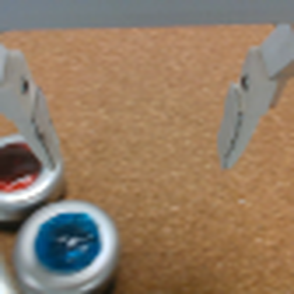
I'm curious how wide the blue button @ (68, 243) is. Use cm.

3.9 centimetres

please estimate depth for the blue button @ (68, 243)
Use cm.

23.6 centimetres

